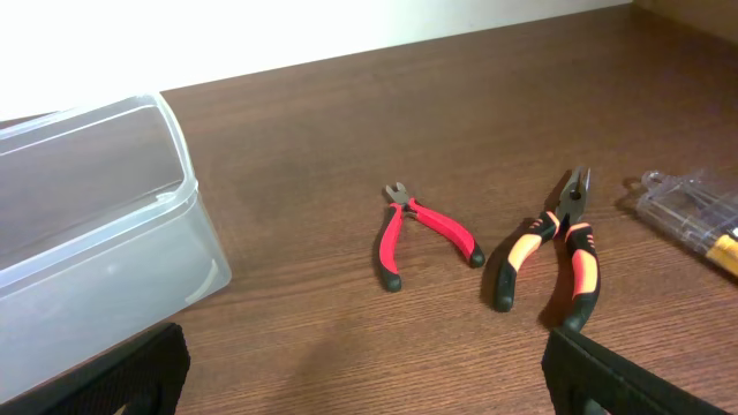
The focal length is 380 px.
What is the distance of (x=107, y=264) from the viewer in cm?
21.0

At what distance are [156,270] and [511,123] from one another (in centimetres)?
35.6

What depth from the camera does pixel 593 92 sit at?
0.428 metres

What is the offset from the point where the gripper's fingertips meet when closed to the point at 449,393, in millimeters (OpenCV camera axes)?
(48, 73, 119)

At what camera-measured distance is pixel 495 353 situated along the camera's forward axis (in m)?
0.227

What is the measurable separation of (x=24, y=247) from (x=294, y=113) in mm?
303

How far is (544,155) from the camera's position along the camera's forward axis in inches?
14.06

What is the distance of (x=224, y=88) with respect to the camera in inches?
21.58

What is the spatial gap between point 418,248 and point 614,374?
0.223m

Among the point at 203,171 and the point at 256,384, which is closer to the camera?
the point at 256,384

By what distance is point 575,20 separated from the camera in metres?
0.588

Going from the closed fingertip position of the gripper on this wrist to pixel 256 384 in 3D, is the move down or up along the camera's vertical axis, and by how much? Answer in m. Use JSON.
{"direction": "down", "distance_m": 0.075}

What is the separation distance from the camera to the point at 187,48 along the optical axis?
1.768 feet

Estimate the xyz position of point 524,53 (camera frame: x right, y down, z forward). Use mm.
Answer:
(221, -213, 520)

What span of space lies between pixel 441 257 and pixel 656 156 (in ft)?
0.760

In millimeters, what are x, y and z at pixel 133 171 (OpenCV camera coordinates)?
(-224, -34, 358)

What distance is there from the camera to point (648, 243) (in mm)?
271

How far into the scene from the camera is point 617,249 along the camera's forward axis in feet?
0.889

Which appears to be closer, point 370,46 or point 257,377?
point 257,377

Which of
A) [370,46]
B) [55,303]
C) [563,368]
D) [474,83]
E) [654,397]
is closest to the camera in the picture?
[654,397]

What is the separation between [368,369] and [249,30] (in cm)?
50.1

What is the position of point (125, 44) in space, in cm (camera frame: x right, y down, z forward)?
(-33.7, -22.7, 51.9)

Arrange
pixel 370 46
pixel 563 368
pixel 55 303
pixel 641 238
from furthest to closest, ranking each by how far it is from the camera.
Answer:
pixel 370 46
pixel 641 238
pixel 55 303
pixel 563 368

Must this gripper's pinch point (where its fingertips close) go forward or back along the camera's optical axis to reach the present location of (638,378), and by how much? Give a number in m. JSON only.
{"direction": "back", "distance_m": 0.029}

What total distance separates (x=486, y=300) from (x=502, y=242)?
0.054 m

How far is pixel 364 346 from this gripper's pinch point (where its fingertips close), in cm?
15.5

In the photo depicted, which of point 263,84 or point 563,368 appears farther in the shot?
point 263,84
